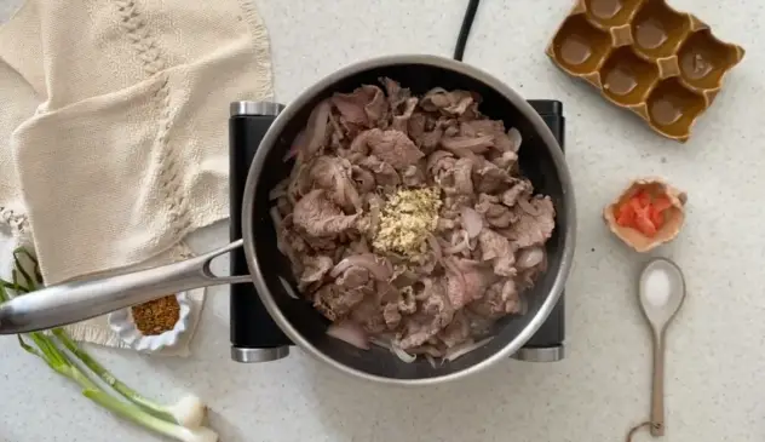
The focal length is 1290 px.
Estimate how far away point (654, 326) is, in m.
1.205
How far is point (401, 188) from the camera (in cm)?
109.6
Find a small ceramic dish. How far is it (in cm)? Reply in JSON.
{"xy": [667, 216], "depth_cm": 119.5}
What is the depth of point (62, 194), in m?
1.226
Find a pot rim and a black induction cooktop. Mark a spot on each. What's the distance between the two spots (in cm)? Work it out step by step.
Pot rim: at (438, 64), depth: about 104.1 cm
Black induction cooktop: at (246, 298), depth: about 110.7 cm
Offset across the image: about 25.2 cm
Depth offset = 110.7 - 104.1 = 6.6 cm
Distance = sqrt(offset across the image^2 + depth offset^2) = sqrt(25.2^2 + 6.6^2) = 26.0 cm
